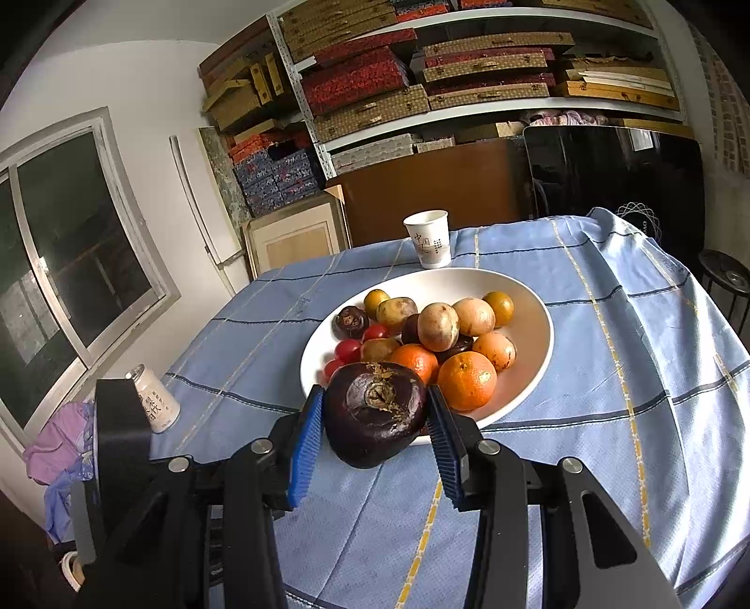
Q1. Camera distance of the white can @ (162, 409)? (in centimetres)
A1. 30.9

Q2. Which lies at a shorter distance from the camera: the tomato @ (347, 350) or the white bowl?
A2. white bowl

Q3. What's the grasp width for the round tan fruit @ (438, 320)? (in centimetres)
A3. 3.4

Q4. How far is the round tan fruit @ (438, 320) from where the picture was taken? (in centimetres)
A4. 22.9

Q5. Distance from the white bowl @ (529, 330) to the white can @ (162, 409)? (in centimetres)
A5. 46.9

